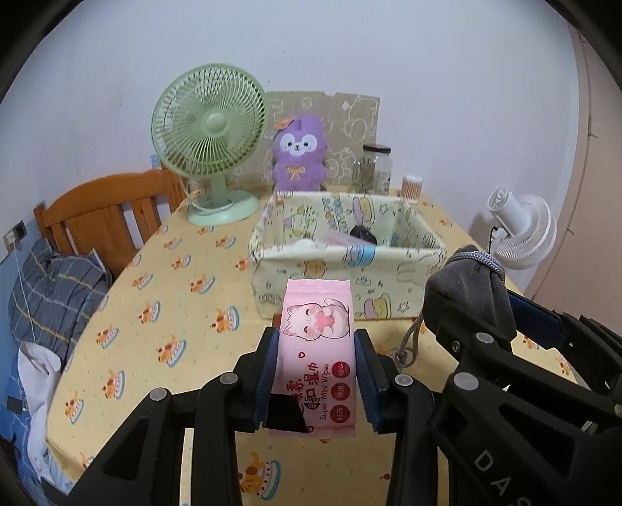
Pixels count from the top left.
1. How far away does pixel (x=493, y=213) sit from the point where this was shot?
Close to 58.9 centimeters.
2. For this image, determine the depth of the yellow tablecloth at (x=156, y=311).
26.7 centimeters, roughly.
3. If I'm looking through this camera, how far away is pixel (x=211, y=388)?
It's 6.7 centimeters away.
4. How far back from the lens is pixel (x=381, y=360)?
About 8.8 centimeters.
